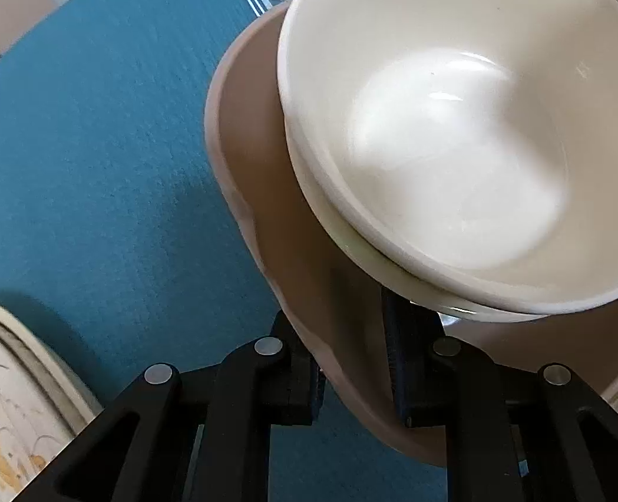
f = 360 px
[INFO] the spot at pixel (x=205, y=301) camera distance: 17.0 cm
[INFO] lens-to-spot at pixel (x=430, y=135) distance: 11.1 cm
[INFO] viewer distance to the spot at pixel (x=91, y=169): 18.2 cm
